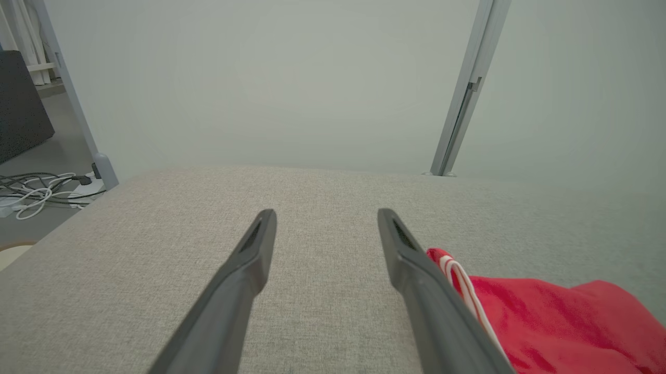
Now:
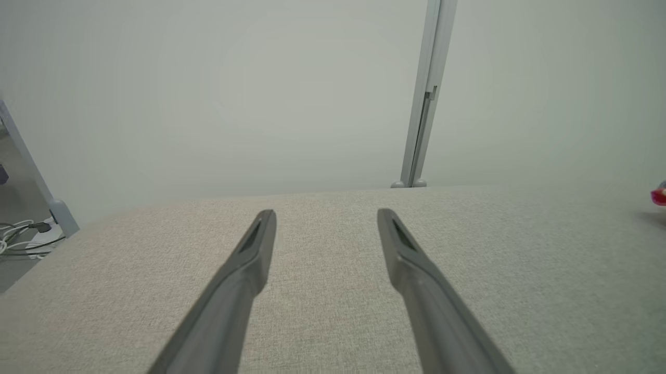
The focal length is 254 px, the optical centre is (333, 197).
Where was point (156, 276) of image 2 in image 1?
[200, 224]
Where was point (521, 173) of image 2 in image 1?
[557, 177]
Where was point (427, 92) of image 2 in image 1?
[471, 83]
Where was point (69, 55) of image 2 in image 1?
[126, 15]
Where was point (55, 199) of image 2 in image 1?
[100, 153]
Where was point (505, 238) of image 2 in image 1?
[538, 231]
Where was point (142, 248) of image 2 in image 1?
[187, 199]
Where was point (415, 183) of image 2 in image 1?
[446, 172]
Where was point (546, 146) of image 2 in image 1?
[588, 152]
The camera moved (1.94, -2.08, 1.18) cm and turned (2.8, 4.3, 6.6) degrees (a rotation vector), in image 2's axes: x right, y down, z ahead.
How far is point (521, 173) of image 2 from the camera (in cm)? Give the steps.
Match in image 1: (557, 177)
Lens distortion: too large to triangulate
Depth by eye: about 80.9 cm
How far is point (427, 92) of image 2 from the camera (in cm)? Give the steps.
Match in image 1: (471, 83)
Lens distortion: small
Corrected for the turn = (471, 83) rotated by (-2.8, -4.3, -6.6) degrees = (432, 88)
Disparity in x = 432 - 427 = 5 px, too small to triangulate
Depth by eye: about 66.6 cm
